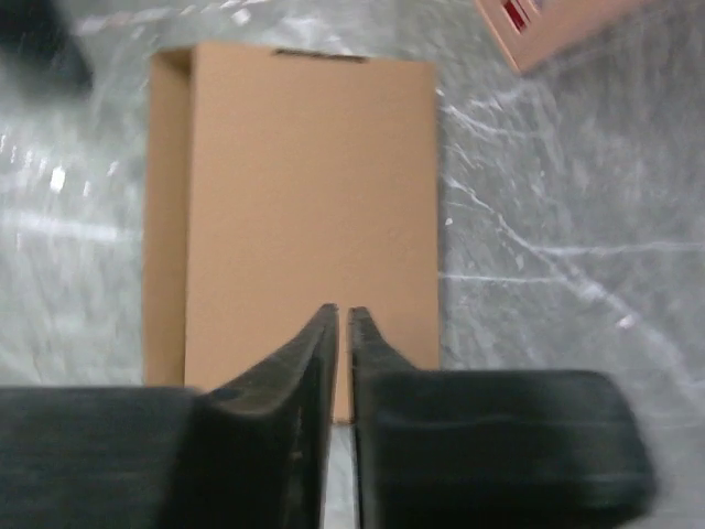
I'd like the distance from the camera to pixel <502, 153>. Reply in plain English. The range from the camera to pixel <502, 153> is 28 centimeters.
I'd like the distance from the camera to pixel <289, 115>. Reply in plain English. The range from the camera to pixel <289, 115> is 23 centimeters.
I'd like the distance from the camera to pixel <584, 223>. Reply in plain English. The range from the camera to pixel <584, 223> is 29 centimeters.
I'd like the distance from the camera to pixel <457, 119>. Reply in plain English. The range from the camera to pixel <457, 119> is 28 centimeters.
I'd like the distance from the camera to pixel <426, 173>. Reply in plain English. The range from the camera to pixel <426, 173> is 24 centimeters.
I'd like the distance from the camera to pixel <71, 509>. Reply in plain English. The range from the camera to pixel <71, 509> is 3 centimeters.
